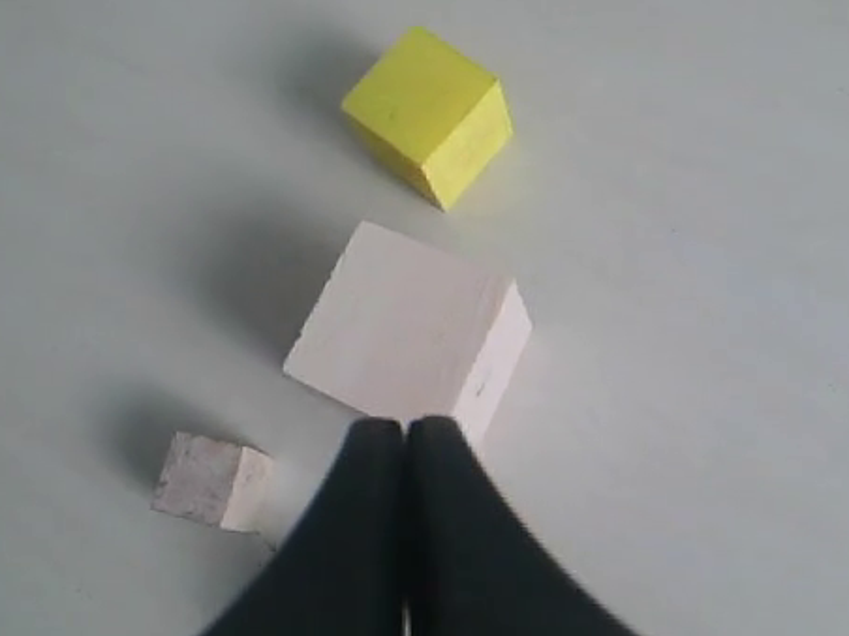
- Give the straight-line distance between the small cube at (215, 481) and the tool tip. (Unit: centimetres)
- 35.4 centimetres.
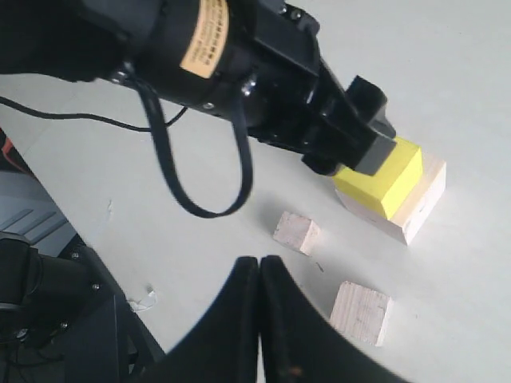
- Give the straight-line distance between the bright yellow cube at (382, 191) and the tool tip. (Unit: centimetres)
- 25.0 centimetres.
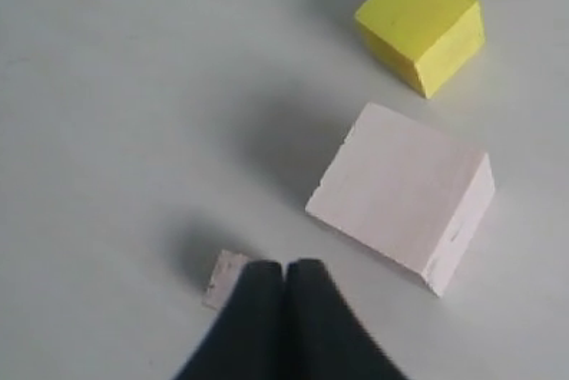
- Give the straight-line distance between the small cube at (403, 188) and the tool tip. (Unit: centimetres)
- 30.2 centimetres.
